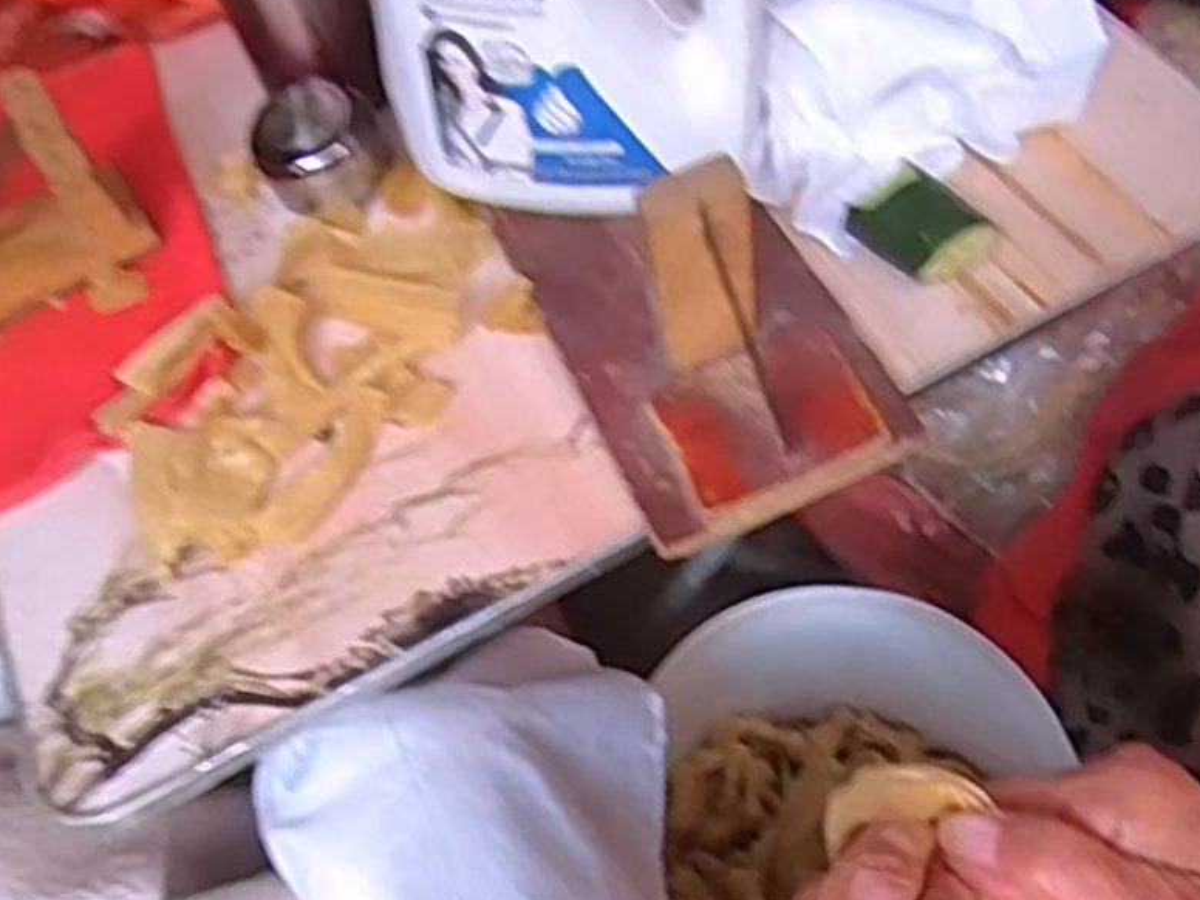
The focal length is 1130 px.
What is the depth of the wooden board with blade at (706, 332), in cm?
45.6
